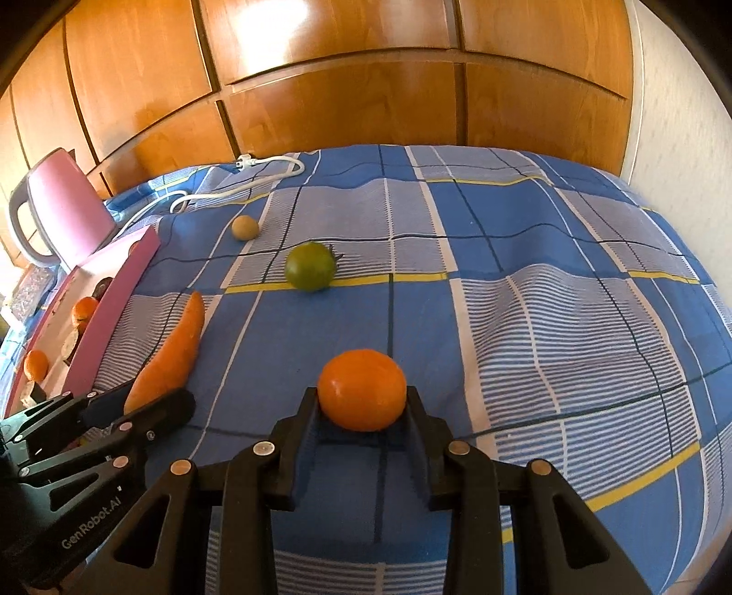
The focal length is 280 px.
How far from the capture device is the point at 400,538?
0.082m

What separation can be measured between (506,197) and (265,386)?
0.268 m

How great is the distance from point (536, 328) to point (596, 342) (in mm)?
46

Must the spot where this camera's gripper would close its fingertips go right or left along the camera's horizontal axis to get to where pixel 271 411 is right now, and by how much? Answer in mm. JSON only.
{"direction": "left", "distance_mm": 44}

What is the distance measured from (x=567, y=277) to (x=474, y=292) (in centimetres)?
7.7

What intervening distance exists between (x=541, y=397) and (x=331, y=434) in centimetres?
9.7

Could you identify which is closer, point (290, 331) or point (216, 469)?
point (216, 469)

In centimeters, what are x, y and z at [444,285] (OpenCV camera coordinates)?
(5.3, -2.1, 16.9)

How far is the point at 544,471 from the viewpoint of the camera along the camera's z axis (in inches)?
2.38

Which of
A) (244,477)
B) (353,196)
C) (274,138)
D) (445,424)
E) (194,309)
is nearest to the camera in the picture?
(244,477)

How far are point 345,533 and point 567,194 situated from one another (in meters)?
0.374

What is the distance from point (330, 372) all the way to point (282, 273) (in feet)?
0.380

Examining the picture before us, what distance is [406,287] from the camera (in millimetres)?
173

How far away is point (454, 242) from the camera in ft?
0.648

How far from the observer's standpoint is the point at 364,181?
0.905ft

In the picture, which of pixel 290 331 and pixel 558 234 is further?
pixel 558 234

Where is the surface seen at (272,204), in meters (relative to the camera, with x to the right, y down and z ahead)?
(-0.094, -0.125, 0.279)

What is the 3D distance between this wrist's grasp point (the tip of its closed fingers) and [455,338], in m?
0.058

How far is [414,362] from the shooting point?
0.450 ft

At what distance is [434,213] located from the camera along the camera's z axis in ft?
0.738

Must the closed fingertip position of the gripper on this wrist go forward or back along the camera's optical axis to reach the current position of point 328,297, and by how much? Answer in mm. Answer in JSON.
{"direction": "forward", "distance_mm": 48}

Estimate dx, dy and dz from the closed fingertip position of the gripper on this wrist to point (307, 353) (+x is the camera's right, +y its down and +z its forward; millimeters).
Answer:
(-29, -18, 22)

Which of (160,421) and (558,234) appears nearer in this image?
(160,421)

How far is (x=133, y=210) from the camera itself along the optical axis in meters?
0.422

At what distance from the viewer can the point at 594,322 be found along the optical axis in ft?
0.435

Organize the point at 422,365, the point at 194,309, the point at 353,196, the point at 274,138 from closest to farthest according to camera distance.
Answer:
the point at 422,365 < the point at 194,309 < the point at 353,196 < the point at 274,138

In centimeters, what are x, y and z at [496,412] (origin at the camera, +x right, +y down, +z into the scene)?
(6.0, 4.1, 10.8)
